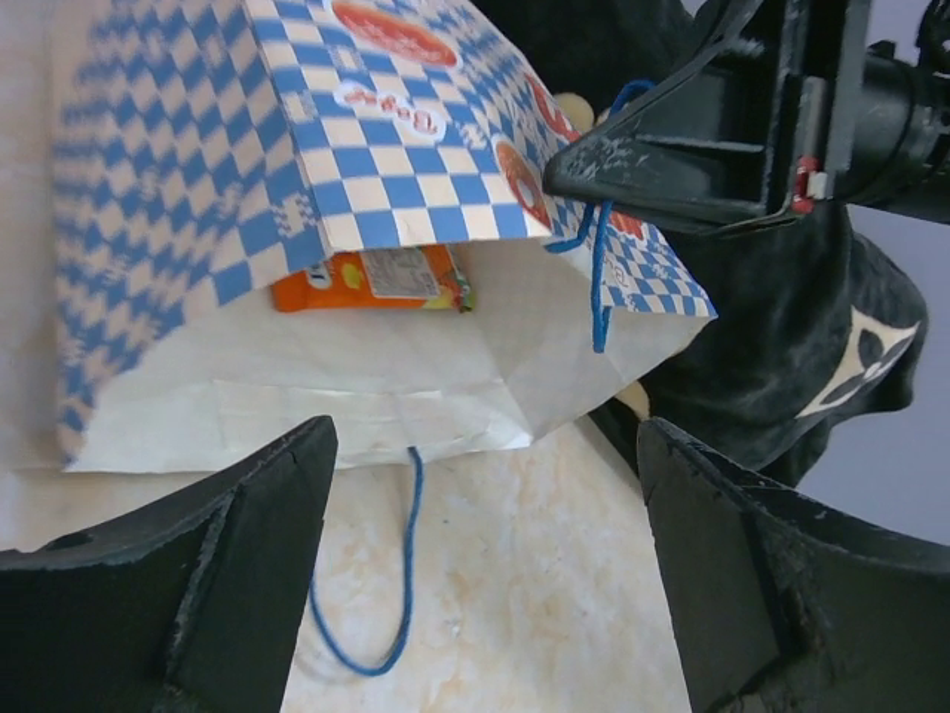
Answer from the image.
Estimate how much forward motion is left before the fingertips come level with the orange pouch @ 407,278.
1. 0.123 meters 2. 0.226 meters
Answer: 2
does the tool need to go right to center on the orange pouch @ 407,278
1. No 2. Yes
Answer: 1
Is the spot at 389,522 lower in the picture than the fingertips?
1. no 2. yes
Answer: 2
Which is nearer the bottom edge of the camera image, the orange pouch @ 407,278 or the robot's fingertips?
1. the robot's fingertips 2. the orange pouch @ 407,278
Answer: 1
